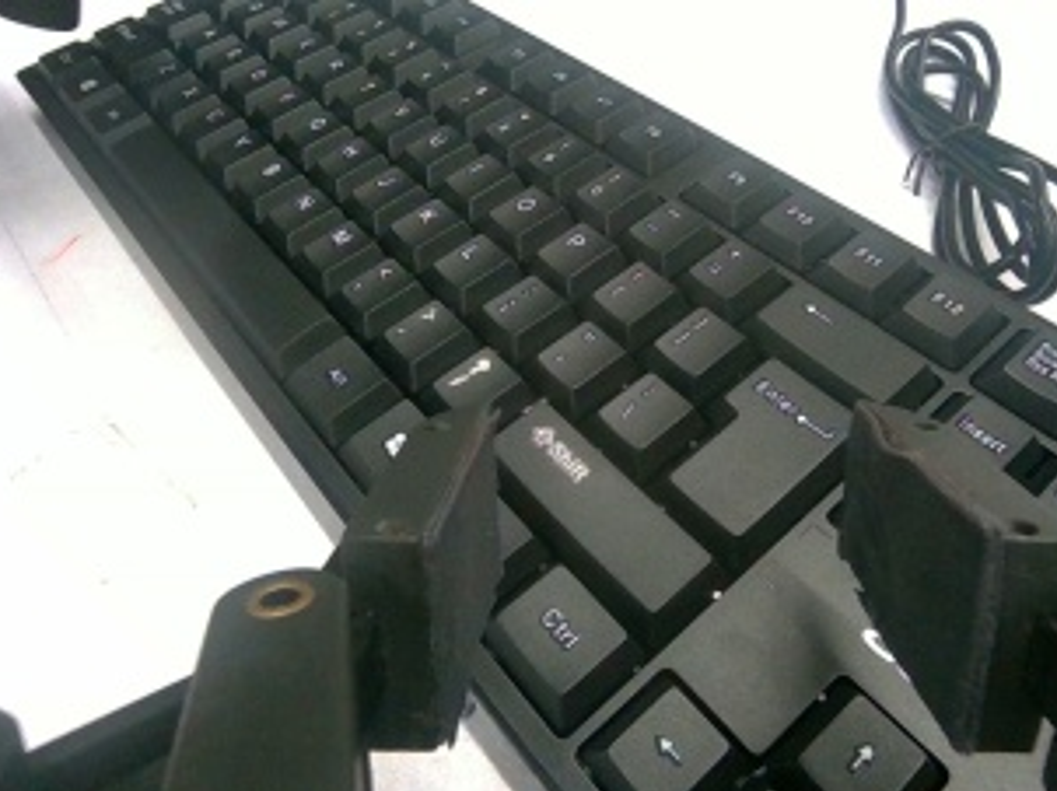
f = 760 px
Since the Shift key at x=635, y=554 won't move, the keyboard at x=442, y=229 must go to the right in the image to meet it.
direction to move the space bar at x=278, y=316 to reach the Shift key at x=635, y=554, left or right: right
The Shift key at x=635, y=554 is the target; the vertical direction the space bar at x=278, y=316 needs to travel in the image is down.
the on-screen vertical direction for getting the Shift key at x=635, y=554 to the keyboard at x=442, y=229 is up
